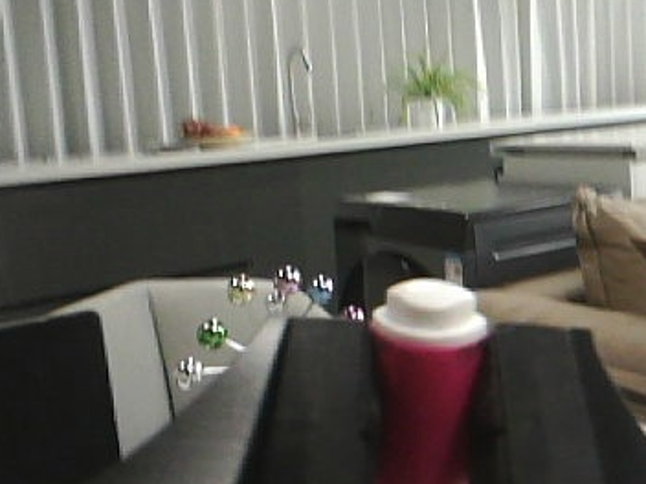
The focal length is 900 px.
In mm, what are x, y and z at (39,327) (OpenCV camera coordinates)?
(-199, 59, 676)

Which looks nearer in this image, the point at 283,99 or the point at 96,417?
the point at 96,417

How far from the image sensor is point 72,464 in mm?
676

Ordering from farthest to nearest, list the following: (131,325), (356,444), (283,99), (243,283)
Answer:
(283,99), (131,325), (243,283), (356,444)

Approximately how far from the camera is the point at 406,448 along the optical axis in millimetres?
109

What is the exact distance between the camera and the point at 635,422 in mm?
92

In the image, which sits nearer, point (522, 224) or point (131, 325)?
point (131, 325)

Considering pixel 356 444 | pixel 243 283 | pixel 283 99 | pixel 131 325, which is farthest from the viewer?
pixel 283 99

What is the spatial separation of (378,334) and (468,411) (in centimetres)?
1.4

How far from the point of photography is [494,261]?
200.1 cm

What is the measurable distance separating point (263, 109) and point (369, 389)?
3924mm

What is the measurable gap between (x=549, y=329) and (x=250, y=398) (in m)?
0.038

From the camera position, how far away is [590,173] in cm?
233.5

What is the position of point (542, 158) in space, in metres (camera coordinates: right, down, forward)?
(0.619, -0.235, 2.490)

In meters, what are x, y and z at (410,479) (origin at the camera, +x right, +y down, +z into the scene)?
(0.011, 0.028, 0.110)

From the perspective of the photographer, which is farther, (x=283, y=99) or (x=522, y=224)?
(x=283, y=99)

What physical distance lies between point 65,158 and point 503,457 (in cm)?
379.2

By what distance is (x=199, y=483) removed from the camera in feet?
0.264

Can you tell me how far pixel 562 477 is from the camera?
8.4 cm

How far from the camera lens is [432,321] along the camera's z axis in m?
0.108

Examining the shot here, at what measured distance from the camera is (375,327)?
11.2 cm

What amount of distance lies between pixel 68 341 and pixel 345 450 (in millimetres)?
619

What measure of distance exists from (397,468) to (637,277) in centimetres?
169.4
